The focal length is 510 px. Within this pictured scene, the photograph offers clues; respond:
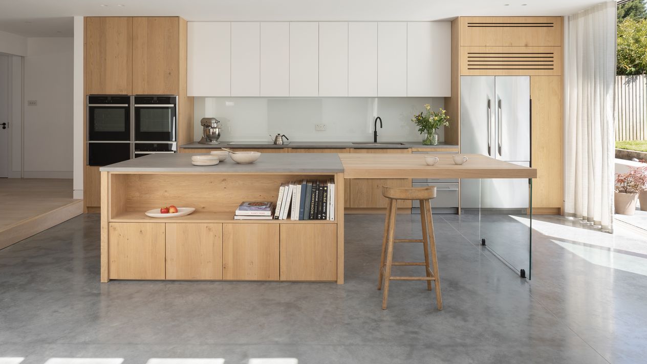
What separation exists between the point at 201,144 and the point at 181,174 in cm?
274

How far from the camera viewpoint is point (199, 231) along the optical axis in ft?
11.5

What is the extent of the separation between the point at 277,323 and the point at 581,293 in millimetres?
2016

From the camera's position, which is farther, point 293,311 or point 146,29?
point 146,29

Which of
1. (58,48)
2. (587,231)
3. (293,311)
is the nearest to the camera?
(293,311)

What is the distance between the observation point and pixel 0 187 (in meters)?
7.38

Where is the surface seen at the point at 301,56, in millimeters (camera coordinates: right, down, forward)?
(-283, -1598, 6480)

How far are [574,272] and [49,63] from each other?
8.34 m

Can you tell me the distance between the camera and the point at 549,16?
6151 mm

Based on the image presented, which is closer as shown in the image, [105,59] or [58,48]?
[105,59]

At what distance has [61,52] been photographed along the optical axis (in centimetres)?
844

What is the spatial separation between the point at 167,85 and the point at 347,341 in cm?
459

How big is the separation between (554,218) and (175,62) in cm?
490

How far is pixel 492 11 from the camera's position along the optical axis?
19.3 feet

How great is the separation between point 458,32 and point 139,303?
15.9 feet

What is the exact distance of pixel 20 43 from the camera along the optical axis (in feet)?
27.1

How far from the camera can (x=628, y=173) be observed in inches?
250

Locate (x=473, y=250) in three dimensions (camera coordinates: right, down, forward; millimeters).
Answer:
(1325, 602, 4520)

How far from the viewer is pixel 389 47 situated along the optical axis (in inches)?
255

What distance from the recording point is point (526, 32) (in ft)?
20.3

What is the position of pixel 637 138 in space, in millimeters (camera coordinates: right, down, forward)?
(4174, -572, 6789)

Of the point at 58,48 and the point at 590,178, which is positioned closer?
the point at 590,178

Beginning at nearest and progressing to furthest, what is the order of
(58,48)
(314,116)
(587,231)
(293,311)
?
1. (293,311)
2. (587,231)
3. (314,116)
4. (58,48)
